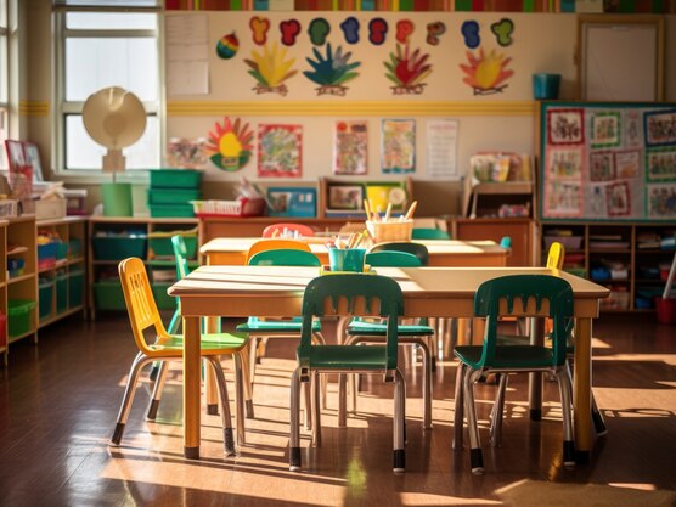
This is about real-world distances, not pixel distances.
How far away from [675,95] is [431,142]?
2.15 meters

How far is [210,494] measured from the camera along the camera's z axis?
378 cm

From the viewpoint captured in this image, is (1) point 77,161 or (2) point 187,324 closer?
(2) point 187,324

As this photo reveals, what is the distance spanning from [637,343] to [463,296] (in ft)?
12.2

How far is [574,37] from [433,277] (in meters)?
5.02

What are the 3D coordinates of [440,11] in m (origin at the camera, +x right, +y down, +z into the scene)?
(0.88, -2.07, 8.90)

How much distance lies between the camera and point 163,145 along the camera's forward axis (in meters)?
9.04

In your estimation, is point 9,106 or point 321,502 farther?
point 9,106

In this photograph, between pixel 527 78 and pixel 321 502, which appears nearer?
pixel 321 502

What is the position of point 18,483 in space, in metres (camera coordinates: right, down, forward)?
(-1.20, 0.86, 3.91)

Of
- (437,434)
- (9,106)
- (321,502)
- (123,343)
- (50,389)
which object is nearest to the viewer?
(321,502)

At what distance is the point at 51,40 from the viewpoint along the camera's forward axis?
354 inches

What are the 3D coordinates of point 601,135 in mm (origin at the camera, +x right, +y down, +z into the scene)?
(2220, -995, 8763)

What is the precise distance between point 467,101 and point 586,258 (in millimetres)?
1679

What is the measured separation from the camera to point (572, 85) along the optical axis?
29.4 ft

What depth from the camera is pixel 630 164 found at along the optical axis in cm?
878

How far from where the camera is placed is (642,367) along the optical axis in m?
6.44

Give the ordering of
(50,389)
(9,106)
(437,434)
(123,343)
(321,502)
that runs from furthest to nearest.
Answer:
(9,106)
(123,343)
(50,389)
(437,434)
(321,502)

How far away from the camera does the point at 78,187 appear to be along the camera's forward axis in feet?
30.0

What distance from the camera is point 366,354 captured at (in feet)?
13.8

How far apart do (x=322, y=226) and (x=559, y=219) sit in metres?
2.00

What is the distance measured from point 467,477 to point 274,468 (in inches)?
30.0

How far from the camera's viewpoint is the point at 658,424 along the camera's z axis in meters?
4.92
